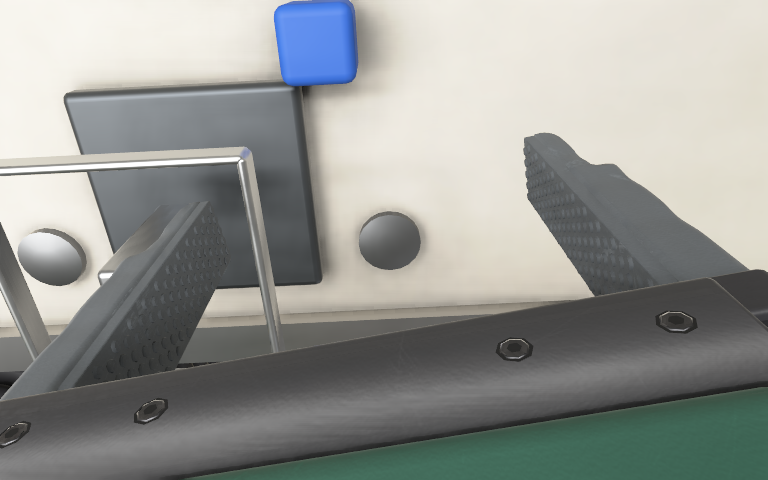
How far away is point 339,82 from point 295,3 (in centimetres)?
4.1

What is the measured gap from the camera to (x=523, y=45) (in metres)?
0.29

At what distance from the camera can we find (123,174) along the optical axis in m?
0.30

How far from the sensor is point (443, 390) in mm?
64

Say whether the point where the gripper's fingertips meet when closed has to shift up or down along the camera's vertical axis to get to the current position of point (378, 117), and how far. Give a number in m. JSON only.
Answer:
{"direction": "up", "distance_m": 0.057}

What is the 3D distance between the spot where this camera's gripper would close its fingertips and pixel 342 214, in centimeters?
14.7

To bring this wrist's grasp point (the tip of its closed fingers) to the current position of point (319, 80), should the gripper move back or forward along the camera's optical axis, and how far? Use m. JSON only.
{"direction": "forward", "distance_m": 0.071}

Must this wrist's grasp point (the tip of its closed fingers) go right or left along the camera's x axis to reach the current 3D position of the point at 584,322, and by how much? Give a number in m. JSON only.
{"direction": "right", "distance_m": 0.032}

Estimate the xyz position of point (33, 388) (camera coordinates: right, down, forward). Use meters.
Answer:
(-0.068, 0.029, 0.101)

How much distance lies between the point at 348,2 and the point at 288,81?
4.9cm

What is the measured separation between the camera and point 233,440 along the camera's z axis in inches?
2.52

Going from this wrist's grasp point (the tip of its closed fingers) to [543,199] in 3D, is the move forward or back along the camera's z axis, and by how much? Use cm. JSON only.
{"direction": "back", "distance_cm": 2.1}

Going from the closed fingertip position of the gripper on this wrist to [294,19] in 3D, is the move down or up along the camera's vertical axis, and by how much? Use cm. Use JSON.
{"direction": "up", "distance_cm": 8.9}

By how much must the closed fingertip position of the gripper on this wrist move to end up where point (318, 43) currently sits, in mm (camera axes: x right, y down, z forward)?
(-26, -80, 63)

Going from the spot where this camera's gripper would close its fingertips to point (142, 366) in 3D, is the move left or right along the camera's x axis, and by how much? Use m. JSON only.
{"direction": "left", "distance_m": 0.052}

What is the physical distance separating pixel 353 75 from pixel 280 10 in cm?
4.5

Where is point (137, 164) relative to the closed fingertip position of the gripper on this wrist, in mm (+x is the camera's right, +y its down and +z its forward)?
(-88, -14, 10)

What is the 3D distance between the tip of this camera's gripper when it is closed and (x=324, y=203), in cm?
14.6

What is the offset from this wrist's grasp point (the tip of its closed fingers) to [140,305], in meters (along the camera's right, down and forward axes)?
(-0.055, 0.030, -0.057)

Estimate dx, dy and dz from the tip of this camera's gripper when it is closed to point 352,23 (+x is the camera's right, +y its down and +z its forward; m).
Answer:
(-0.010, -0.089, 0.063)
